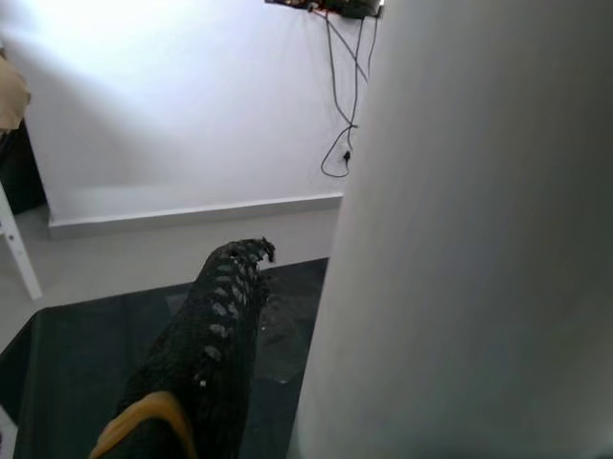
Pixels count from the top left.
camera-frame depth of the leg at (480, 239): 4.3 centimeters
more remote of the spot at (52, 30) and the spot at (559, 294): The spot at (52, 30)
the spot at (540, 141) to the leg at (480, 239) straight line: 1.2 centimeters
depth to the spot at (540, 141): 3.8 centimeters
